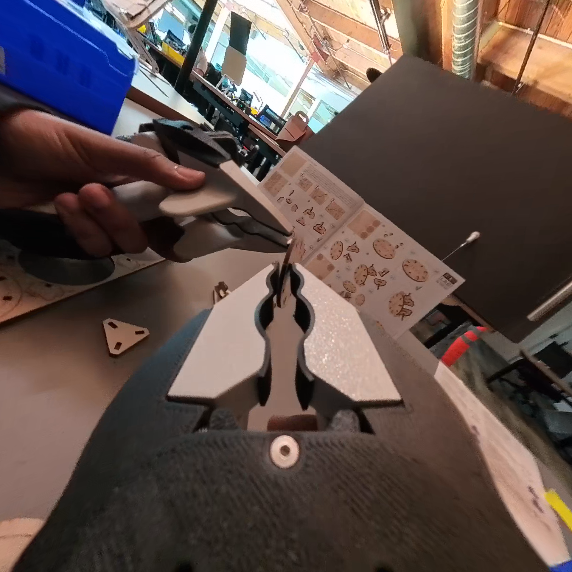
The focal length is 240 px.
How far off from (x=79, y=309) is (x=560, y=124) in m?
0.61

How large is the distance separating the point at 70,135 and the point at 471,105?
53.3cm

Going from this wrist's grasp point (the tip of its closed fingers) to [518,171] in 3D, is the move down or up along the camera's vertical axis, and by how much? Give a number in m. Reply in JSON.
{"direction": "up", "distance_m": 0.150}

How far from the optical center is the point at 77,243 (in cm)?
15.0

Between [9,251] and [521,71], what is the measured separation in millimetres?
4789

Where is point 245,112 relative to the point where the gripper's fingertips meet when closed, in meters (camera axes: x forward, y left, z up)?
(2.111, 0.381, 1.620)

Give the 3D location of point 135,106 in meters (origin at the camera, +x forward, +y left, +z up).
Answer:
(0.584, 0.367, 0.436)

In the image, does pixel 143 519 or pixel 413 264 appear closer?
pixel 143 519

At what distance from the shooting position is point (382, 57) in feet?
14.94

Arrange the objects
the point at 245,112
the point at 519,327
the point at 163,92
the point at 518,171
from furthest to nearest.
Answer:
the point at 245,112 → the point at 163,92 → the point at 518,171 → the point at 519,327

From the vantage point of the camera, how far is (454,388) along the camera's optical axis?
0.48 m

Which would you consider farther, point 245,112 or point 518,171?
point 245,112

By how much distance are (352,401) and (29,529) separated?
0.13m

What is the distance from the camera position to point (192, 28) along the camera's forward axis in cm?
380.1

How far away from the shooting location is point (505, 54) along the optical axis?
10.086ft

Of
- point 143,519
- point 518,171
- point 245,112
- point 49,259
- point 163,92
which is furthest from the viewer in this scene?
point 245,112

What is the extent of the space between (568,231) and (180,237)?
0.47 metres

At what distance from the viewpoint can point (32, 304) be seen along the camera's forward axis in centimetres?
14.6

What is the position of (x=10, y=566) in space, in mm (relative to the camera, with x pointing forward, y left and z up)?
(84, 97, -98)

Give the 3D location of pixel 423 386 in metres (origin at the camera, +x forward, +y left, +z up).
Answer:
(0.067, -0.039, -0.028)

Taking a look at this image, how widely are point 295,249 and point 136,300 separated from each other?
255 mm

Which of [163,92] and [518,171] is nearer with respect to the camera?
[518,171]

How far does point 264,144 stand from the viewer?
7.255ft

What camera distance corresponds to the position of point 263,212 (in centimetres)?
15.2

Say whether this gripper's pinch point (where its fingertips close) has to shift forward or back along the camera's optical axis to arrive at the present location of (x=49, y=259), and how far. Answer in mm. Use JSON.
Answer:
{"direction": "forward", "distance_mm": 21}

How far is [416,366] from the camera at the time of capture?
7.3cm

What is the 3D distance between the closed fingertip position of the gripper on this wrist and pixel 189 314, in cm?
11.7
